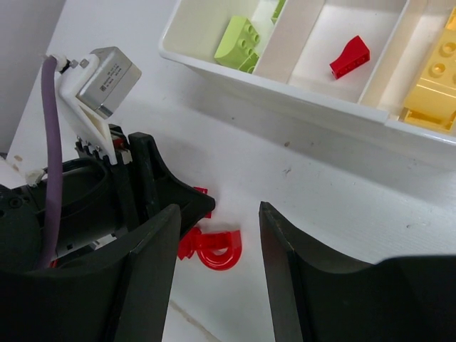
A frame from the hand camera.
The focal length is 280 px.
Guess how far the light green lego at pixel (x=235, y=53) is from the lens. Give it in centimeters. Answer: I'd say 28.9 cm.
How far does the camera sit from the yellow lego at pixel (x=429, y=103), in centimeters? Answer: About 20.2 cm from the camera.
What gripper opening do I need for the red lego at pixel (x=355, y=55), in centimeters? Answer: My estimate is 1.9 cm.
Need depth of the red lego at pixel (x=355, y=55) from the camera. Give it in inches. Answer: Roughly 9.3 in from the viewpoint.
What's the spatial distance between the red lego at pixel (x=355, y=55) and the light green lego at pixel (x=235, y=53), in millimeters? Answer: Around 115 mm, point to point.
